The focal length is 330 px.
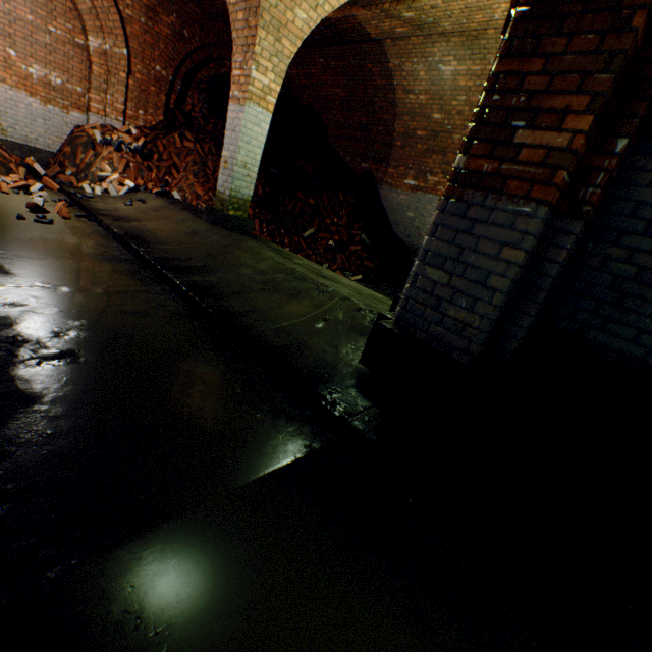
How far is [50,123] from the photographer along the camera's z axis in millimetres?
7395

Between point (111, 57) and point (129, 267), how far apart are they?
22.5 ft

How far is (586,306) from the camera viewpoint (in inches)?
91.5

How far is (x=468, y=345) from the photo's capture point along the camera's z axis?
224cm

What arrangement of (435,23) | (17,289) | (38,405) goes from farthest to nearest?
(435,23)
(17,289)
(38,405)

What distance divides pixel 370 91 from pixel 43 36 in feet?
23.5

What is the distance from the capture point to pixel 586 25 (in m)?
1.75

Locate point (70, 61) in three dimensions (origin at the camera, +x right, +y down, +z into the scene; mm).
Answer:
(-5633, -5835, 7195)

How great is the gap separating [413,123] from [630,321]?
301 inches

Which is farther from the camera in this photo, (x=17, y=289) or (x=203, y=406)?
(x=17, y=289)

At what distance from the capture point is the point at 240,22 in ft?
15.0

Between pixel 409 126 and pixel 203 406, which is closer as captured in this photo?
pixel 203 406

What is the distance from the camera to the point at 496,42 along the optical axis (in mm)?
5695

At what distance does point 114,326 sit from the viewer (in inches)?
97.4

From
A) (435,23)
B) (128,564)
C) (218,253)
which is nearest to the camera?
(128,564)

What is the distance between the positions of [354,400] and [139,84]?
9741mm

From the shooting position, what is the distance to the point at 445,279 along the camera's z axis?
232 cm

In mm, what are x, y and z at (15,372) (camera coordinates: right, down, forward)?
(-1662, 248, 1747)

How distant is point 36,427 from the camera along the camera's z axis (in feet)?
4.85

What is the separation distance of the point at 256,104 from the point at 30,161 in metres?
5.55

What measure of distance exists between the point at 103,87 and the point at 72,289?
761cm

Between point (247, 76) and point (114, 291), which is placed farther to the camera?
point (247, 76)

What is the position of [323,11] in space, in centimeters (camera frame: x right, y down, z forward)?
(-4, -448, 465)
